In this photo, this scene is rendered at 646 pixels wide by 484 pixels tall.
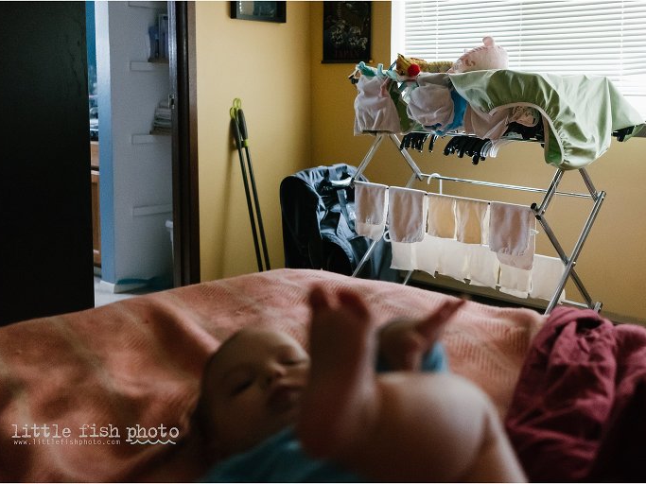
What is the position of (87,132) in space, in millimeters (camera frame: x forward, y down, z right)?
(2485, -350, -754)

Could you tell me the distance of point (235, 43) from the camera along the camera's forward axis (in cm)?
378

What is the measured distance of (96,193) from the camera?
163 inches

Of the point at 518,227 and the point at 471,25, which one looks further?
the point at 471,25

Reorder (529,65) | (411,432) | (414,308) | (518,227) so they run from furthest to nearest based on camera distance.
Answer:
(529,65), (518,227), (414,308), (411,432)

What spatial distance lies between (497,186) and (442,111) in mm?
580

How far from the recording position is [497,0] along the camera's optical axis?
3501 millimetres

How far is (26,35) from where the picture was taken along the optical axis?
7.58 ft

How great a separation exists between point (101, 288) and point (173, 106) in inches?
40.6

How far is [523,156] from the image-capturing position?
11.1 ft

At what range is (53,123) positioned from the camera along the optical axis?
241 centimetres

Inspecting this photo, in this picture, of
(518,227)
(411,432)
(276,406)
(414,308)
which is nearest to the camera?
(411,432)

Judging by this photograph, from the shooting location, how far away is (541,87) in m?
2.38

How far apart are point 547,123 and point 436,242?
940mm

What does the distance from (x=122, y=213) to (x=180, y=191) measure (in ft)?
1.57

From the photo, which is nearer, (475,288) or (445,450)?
(445,450)

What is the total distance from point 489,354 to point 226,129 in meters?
2.88

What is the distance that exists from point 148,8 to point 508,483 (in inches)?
146

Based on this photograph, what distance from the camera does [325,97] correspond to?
4.14 metres

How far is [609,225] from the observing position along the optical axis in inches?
124

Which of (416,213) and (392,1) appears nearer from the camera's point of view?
(416,213)

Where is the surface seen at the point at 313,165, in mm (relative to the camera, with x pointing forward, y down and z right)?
(4267, -421, -52)

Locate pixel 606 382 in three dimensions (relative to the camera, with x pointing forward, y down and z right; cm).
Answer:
(104, 19, 38)
